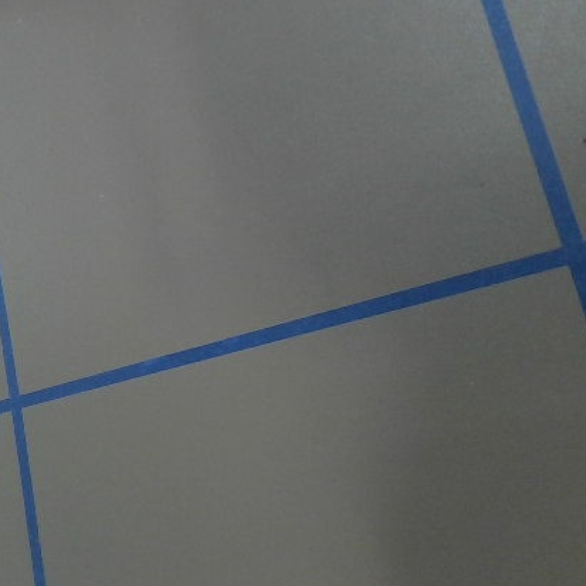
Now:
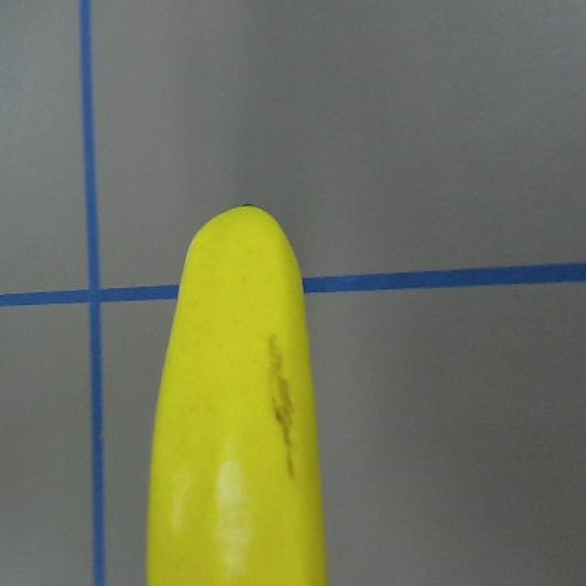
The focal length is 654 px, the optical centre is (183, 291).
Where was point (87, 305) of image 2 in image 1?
[10, 413]
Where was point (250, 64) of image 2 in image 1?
[119, 167]
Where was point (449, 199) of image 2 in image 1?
[305, 252]
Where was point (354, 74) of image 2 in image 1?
[206, 159]
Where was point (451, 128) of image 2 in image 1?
[295, 190]
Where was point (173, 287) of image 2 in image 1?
[84, 380]
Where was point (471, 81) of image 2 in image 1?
[303, 147]
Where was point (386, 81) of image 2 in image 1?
[234, 160]
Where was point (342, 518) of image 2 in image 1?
[271, 578]
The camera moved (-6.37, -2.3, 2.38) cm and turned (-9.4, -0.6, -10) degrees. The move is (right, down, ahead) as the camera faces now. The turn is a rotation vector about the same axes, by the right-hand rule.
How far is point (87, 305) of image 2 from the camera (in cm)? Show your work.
In image 1: (10, 413)
Lens distortion: small
With the camera's turn undone = (10, 413) rotated by (9.4, 0.6, 10) degrees = (11, 274)
Shift in x = 11 - 87 = -76 px
Pixels from centre = 11 - 183 = -172 px
Depth = (focal length * move right - pixels from centre * move ahead) / shift = (654 * (-6.37) - (-172) * 2.38) / (-76) = (-4165.98 - (-409.36)) / (-76) = -3756.62 / (-76) = 49.4 cm
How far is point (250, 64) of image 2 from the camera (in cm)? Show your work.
In image 1: (119, 167)
Lens distortion: small
With the camera's turn undone = (119, 167) rotated by (9.4, 0.6, 10) degrees = (156, 43)
Shift in x = 156 - 250 = -94 px
Pixels from centre = 156 - 183 = -27 px
Depth = (focal length * move right - pixels from centre * move ahead) / shift = (654 * (-6.37) - (-27) * 2.38) / (-94) = (-4165.98 - (-64.26)) / (-94) = -4101.72 / (-94) = 43.6 cm
